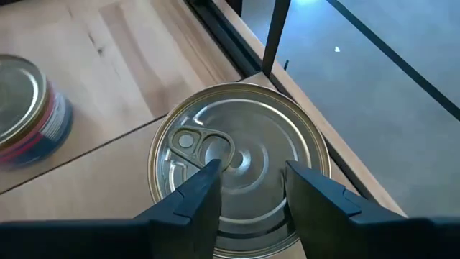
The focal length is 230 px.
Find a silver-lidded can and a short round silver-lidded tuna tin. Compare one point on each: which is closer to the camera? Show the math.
Silver-lidded can: at (36, 108), depth ≈ 15.4 cm
Short round silver-lidded tuna tin: at (238, 124), depth ≈ 12.8 cm
Compare the depths: 12.8 < 15.4
Closer to the camera: short round silver-lidded tuna tin
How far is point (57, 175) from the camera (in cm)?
13.0
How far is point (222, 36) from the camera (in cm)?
23.0
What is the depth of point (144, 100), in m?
0.203
